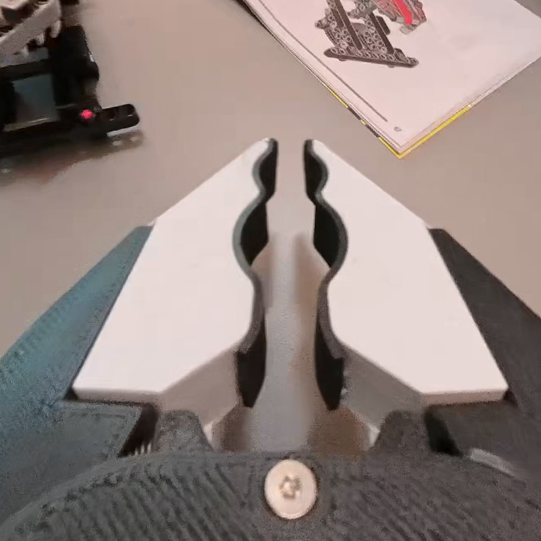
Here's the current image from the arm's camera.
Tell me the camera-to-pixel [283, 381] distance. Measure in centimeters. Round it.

approx. 17 cm

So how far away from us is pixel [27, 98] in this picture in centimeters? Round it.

approx. 21 cm

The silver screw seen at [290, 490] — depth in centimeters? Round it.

approx. 6 cm

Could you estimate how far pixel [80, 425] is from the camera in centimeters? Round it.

approx. 7 cm

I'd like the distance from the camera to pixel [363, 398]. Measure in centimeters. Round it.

approx. 8 cm

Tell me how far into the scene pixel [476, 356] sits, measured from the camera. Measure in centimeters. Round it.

approx. 7 cm

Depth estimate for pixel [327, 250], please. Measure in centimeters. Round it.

approx. 11 cm

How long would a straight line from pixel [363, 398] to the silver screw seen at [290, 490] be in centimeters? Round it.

approx. 2 cm

